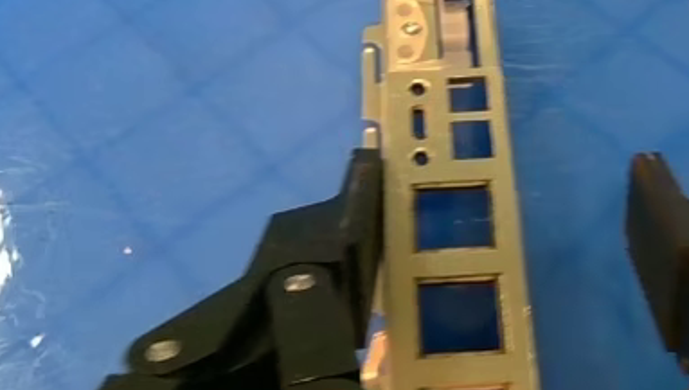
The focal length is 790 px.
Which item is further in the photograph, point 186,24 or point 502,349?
point 186,24

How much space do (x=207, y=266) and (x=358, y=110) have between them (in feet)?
0.174

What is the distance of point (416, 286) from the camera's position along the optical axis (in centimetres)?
15.4

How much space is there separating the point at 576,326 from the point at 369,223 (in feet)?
0.175

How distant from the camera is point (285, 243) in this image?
0.134 m

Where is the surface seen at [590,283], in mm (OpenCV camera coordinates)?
(54, 20, 168)

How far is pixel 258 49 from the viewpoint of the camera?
0.694 ft

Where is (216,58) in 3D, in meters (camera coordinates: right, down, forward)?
(-0.033, -0.036, 0.212)

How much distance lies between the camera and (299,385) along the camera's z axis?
0.100 m

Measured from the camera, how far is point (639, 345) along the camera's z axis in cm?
16.0

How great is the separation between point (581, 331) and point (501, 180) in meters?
0.037

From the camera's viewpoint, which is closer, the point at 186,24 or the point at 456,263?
the point at 456,263

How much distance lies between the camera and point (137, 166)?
0.645 ft

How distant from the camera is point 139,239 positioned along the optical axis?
0.611ft

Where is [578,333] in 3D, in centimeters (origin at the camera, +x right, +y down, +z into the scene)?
(5.0, 3.0, 16.3)

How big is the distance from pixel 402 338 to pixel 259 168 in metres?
0.064

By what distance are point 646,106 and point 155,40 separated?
5.12 inches

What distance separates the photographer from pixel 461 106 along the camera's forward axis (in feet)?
0.585

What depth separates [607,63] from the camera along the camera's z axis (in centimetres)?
19.7
